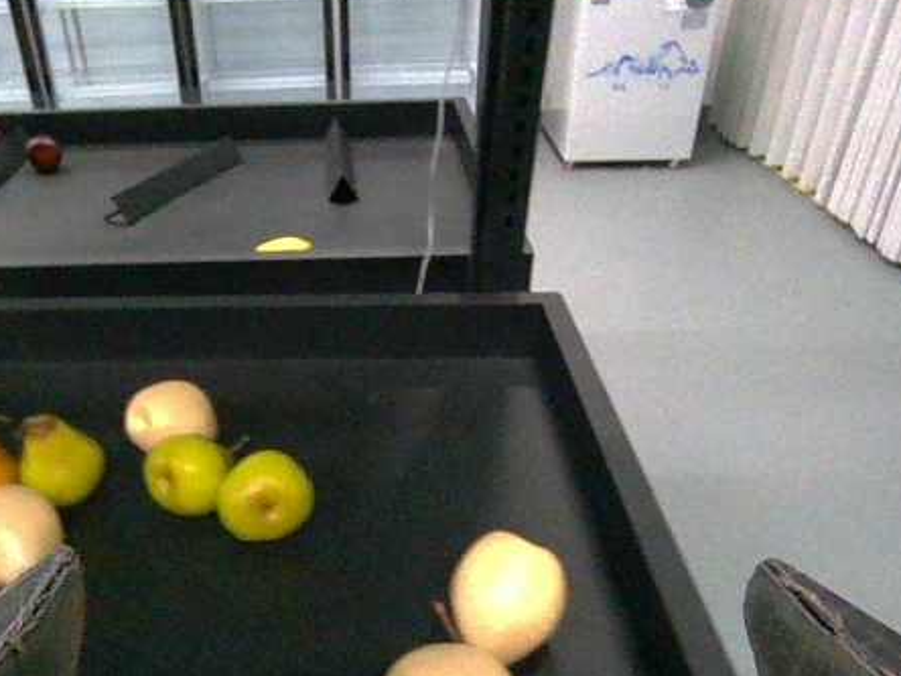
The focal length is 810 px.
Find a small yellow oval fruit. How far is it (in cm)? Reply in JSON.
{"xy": [506, 583], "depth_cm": 54.2}
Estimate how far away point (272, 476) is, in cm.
65.5
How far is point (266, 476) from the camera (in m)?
0.654
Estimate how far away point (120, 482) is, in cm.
74.3
